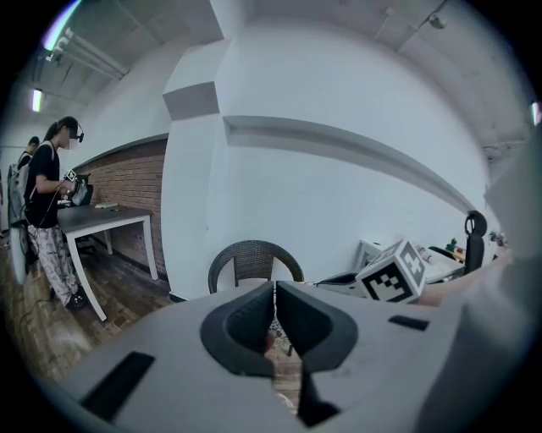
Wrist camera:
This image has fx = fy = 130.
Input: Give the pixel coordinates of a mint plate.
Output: I'd need a view that shows the mint plate, and this one doesn't.
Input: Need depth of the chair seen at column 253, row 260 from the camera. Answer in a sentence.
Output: The chair seen at column 253, row 260 has a depth from the camera of 84.2cm.
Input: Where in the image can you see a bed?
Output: I'd need a view that shows the bed, and this one doesn't.
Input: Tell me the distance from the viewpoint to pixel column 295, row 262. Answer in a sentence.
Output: Pixel column 295, row 262 sits 80.2cm from the camera.
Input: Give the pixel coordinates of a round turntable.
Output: I can't see the round turntable here.
